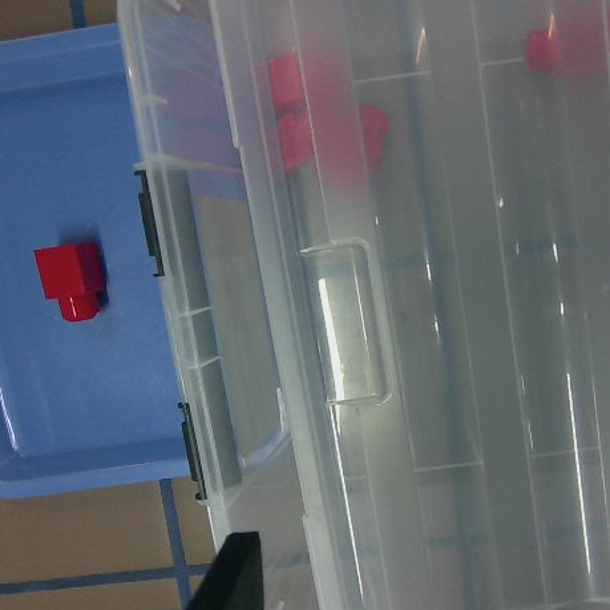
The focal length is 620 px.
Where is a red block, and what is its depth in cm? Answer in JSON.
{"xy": [69, 275], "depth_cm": 44.4}
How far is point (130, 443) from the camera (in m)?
0.488
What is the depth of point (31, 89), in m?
0.444
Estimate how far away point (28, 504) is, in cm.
49.8
